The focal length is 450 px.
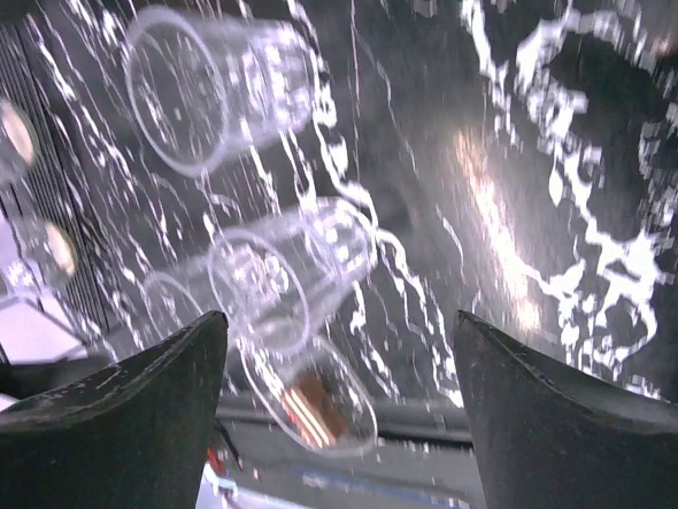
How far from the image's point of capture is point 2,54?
53.9 cm

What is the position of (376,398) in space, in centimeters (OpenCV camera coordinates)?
(3.2, 12.4, 38.6)

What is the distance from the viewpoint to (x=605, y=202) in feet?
0.726

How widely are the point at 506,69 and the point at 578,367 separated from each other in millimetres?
175

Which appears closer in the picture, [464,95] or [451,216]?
[464,95]

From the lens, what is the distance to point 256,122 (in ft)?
0.884

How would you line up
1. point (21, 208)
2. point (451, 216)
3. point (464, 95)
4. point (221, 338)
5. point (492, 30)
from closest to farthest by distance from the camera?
point (221, 338) → point (492, 30) → point (464, 95) → point (451, 216) → point (21, 208)

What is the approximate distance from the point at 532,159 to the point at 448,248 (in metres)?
0.076

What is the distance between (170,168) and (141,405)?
382 mm

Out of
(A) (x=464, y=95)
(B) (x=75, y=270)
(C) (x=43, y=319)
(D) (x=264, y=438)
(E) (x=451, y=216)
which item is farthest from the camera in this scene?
(C) (x=43, y=319)

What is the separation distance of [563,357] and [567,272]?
5.7 cm

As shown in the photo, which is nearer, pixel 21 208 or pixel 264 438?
pixel 264 438

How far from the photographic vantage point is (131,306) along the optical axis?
611mm

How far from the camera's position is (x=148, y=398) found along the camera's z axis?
0.286 ft

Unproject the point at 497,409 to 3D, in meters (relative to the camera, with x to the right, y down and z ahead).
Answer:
(0.037, 0.036, 0.104)

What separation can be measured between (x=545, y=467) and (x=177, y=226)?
0.439m

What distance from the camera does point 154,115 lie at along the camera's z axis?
412 millimetres

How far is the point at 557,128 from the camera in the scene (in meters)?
0.221

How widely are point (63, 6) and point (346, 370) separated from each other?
1.410ft

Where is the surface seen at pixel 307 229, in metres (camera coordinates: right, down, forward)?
(-0.020, -0.016, 0.293)

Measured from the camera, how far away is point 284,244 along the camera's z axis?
10.01 inches

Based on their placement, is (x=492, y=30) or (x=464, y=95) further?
(x=464, y=95)

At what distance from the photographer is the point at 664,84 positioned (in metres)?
0.190
